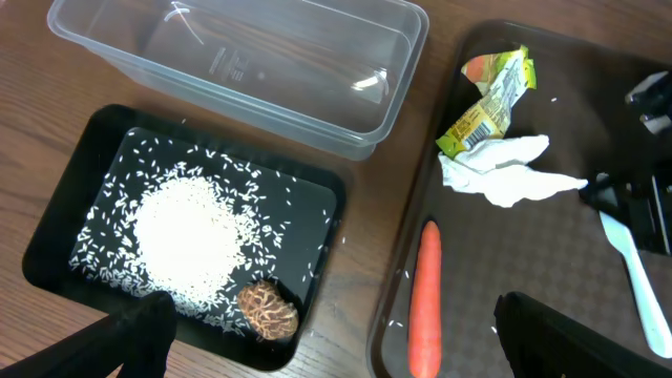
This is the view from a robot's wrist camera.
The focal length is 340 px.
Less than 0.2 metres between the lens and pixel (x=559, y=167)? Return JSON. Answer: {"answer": false}
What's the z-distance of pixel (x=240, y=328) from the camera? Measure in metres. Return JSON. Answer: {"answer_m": 0.329}
